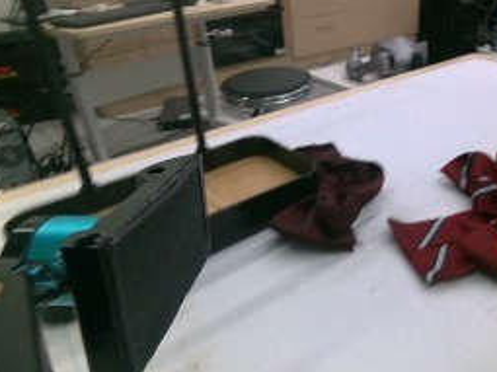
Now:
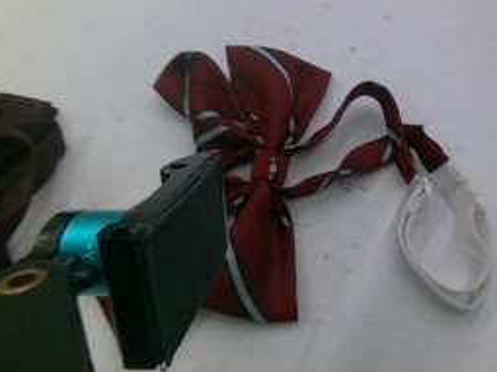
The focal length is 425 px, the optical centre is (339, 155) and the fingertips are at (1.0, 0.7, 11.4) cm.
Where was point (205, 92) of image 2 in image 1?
[482, 169]
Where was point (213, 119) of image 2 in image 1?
[487, 181]
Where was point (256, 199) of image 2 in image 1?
out of view
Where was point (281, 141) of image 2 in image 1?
out of view
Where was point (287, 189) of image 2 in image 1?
out of view
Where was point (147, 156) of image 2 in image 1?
[431, 202]
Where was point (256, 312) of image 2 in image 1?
out of view
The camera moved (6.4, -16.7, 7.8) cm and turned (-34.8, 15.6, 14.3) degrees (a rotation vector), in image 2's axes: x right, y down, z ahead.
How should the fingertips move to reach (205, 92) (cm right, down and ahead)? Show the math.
Match in image 1: (482, 169)
Lens distortion: small
With the camera's turn undone = (482, 169) rotated by (34.8, -15.6, -14.3) degrees = (337, -140)
Parallax in y = -140 − 92 = -232 px
Pixels from centre = -140 − 155 = -295 px
Depth = (focal length × move down − pixels from centre × move ahead) ÷ parallax = (425 × (-16.7) − (-295) × 7.8) ÷ (-232) = (-7097.5 − (-2301)) ÷ (-232) = -4796.5 ÷ (-232) = 20.7 cm
Right of the camera = (x − centre x) × depth ÷ focal length = (205 − 339) × 20.7 ÷ 425 = -6.5 cm
Down from the camera = (y − centre y) × depth ÷ focal length = (92 − 155) × 20.7 ÷ 425 = -3.1 cm
From the fingertips = (right, down, depth) − fingertips = (-6.5, -3.1, 20.7) − (1.0, 0.7, 11.4) = (-7.5, -3.8, 9.3) cm
Between the fingers? no
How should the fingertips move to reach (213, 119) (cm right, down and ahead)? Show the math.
Match in image 1: (487, 181)
Lens distortion: small
With the camera's turn undone = (487, 181) rotated by (34.8, -15.6, -14.3) degrees = (345, -125)
Parallax in y = -125 − 119 = -244 px
Pixels from centre = -125 − 155 = -280 px
Depth = (focal length × move down − pixels from centre × move ahead) ÷ parallax = (425 × (-16.7) − (-280) × 7.8) ÷ (-244) = (-7097.5 − (-2184)) ÷ (-244) = -4913.5 ÷ (-244) = 20.1 cm
Right of the camera = (x − centre x) × depth ÷ focal length = (213 − 339) × 20.1 ÷ 425 = -6.0 cm
Down from the camera = (y − centre y) × depth ÷ focal length = (119 − 155) × 20.1 ÷ 425 = -1.7 cm
From the fingertips = (right, down, depth) − fingertips = (-6.0, -1.7, 20.1) − (1.0, 0.7, 11.4) = (-7.0, -2.4, 8.7) cm
Between the fingers? no
